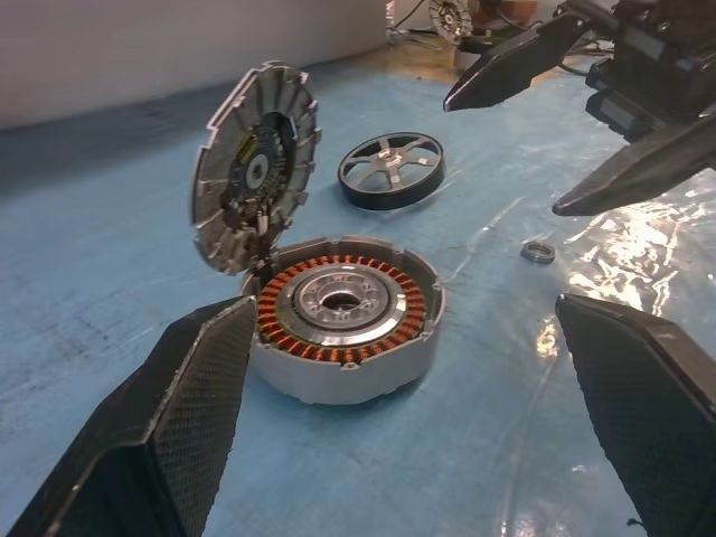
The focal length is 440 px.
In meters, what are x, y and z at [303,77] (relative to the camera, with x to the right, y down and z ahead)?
(-0.025, -0.083, 0.186)

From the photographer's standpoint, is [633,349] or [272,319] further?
[272,319]

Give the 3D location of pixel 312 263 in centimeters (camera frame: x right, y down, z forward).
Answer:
(-2.5, -0.4, 22.4)

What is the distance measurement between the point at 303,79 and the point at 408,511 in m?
0.173

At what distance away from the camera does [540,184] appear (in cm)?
35.9

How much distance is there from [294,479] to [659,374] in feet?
0.429

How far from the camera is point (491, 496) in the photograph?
154mm

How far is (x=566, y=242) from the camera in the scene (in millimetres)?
287

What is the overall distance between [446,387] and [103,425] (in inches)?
6.10

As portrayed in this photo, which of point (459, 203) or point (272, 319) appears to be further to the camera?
point (459, 203)

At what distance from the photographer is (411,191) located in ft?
1.028

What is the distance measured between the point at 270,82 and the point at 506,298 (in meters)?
0.162

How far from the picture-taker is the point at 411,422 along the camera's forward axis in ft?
0.591

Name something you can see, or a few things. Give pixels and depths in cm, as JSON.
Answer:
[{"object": "motor housing", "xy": [341, 318], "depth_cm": 18.9}, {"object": "spoked rotor", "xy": [391, 169], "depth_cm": 32.8}]

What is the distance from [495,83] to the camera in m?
0.198

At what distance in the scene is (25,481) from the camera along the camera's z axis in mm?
162

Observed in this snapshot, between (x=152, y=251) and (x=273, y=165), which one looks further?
(x=152, y=251)

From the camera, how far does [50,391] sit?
19.7 centimetres
